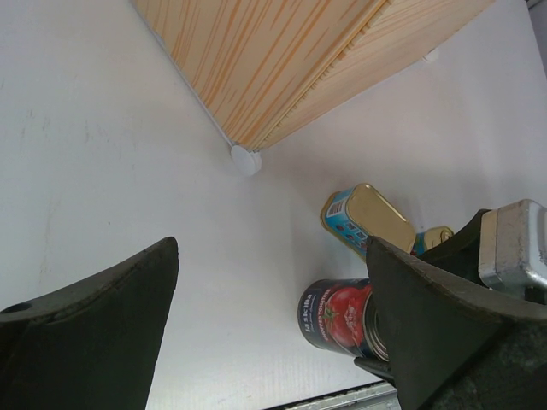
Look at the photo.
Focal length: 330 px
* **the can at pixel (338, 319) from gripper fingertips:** 7 inches.
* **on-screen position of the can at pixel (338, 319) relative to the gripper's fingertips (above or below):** Below.
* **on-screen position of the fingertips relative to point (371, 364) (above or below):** Above.
